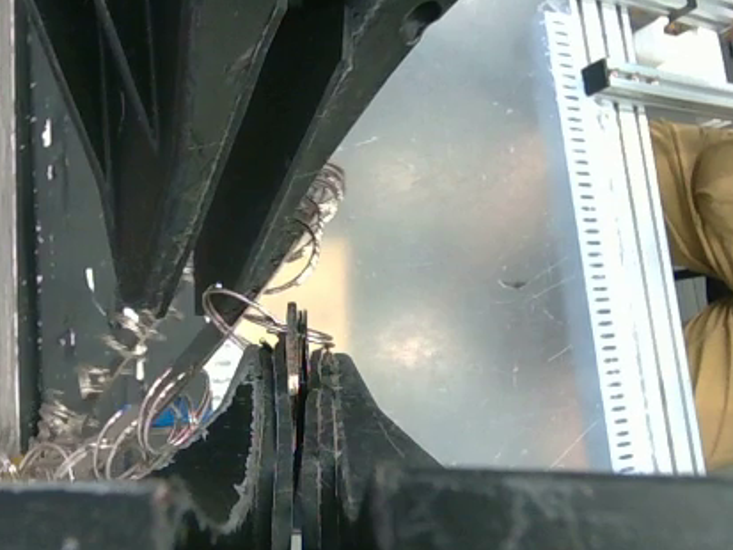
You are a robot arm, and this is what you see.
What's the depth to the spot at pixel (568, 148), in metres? ~0.663 metres.
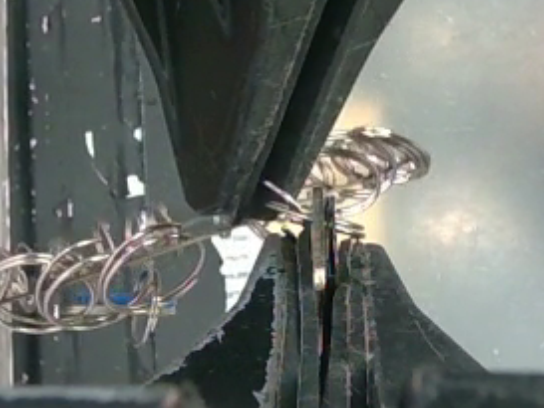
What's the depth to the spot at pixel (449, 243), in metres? ~0.520 metres.
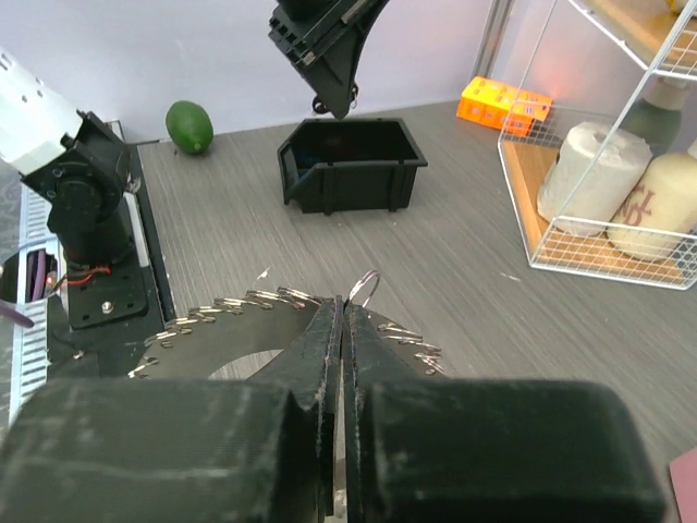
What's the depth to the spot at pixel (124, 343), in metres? ~0.400 metres.
